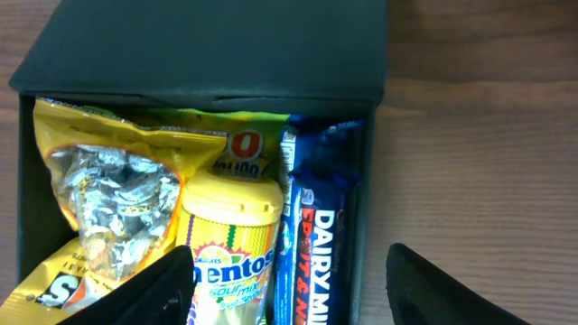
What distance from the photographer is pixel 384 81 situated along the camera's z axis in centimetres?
12.3

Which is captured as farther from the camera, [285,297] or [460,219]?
[460,219]

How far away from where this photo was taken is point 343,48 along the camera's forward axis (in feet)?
0.438

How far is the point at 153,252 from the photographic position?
0.168 m

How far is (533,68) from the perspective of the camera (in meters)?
0.182

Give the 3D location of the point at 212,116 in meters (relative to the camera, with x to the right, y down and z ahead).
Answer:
(-0.049, -0.030, 0.197)

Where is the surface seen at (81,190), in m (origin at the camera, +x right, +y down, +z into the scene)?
(-0.114, 0.016, 0.162)

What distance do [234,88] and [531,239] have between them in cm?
20.6

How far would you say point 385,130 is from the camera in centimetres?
20.1

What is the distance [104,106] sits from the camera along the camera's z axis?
0.184 meters

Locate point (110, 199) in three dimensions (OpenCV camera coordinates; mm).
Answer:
(-98, 22, 162)

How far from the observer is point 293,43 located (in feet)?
0.458

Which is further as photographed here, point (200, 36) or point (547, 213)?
point (547, 213)

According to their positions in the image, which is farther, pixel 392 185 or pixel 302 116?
pixel 392 185

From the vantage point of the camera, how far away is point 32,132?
0.169 m

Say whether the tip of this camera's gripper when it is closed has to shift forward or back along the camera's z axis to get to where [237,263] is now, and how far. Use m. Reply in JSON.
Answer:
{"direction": "forward", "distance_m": 0.052}

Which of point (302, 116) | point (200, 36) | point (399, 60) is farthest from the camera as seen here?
point (399, 60)

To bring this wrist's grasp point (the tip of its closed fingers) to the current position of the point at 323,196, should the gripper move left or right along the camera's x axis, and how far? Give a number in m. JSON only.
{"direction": "right", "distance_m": 0.019}

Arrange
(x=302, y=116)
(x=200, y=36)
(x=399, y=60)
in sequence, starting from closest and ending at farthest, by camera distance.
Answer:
(x=200, y=36) → (x=302, y=116) → (x=399, y=60)

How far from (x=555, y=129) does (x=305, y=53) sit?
0.168 meters

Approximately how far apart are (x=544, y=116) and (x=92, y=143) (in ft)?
0.893

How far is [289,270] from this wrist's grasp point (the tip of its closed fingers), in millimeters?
64

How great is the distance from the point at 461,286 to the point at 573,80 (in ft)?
0.642

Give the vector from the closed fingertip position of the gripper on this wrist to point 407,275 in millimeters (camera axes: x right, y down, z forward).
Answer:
(32, -5, -18)

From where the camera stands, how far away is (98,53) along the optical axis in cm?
15.8

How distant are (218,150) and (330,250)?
0.293ft

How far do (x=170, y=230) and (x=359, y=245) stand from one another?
10.6 centimetres
